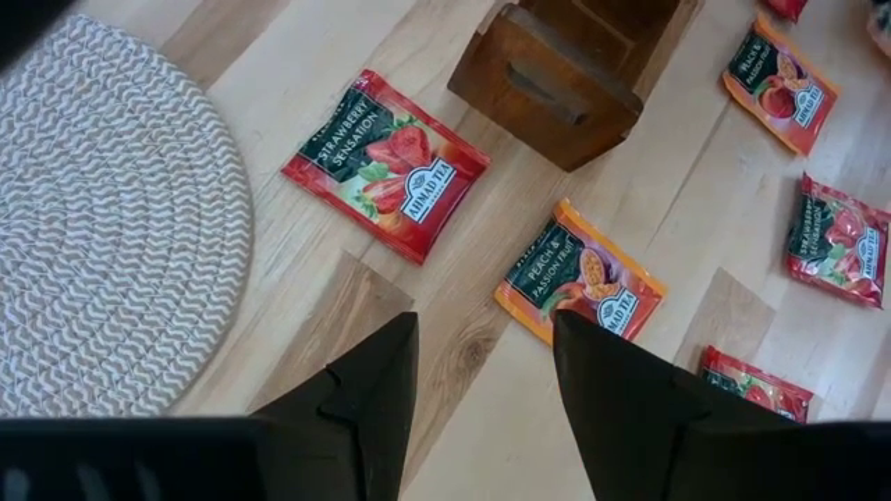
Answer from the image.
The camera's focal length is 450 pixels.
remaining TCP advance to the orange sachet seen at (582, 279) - 11.4 cm
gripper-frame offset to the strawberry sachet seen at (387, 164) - 3.9 cm to the left; 2.3 cm up; 11.5 cm forward
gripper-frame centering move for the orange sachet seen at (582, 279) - 5.7 cm to the right; 3.4 cm down
